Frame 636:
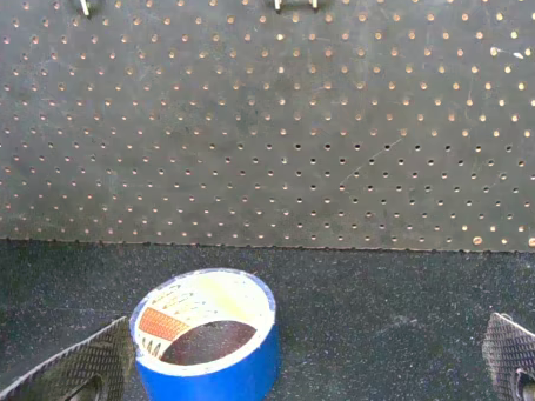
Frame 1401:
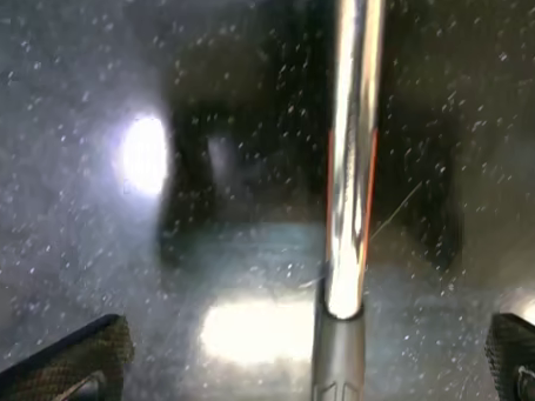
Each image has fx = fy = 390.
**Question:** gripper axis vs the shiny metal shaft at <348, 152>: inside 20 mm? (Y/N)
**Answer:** N

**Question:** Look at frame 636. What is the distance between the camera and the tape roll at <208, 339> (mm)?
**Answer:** That's 288 mm.

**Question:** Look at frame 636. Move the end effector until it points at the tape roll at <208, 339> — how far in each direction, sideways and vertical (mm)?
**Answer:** About 78 mm left and 153 mm down.

